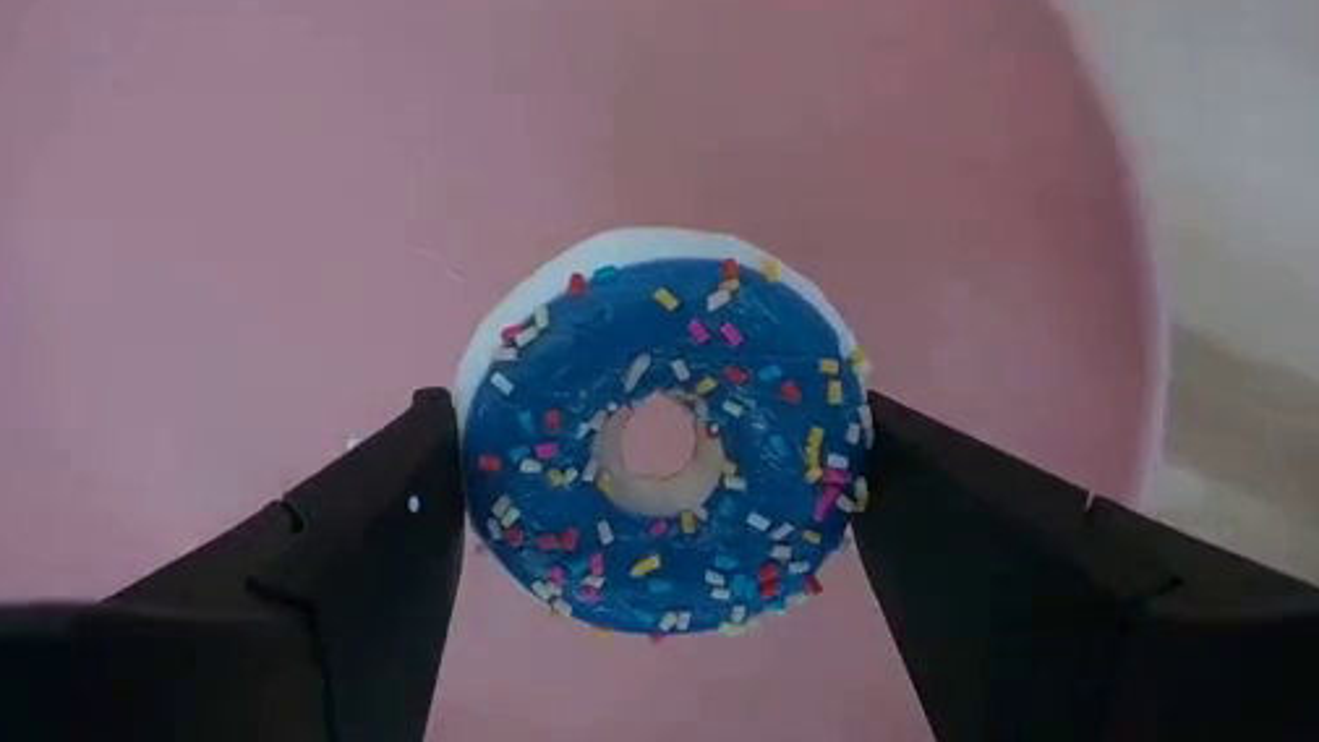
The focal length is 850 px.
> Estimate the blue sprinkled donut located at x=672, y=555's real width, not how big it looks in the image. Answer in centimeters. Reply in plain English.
Measured across, the blue sprinkled donut located at x=672, y=555 comes to 4.5 centimeters.
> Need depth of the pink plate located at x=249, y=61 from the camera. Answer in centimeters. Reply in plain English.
The distance between the lens and the pink plate located at x=249, y=61 is 12.5 centimeters.
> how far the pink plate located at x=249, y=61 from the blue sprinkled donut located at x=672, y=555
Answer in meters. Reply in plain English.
Between the pink plate located at x=249, y=61 and the blue sprinkled donut located at x=672, y=555, the distance is 0.091 meters.
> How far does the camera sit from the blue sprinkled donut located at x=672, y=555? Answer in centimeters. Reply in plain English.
The blue sprinkled donut located at x=672, y=555 has a depth from the camera of 9.7 centimeters.
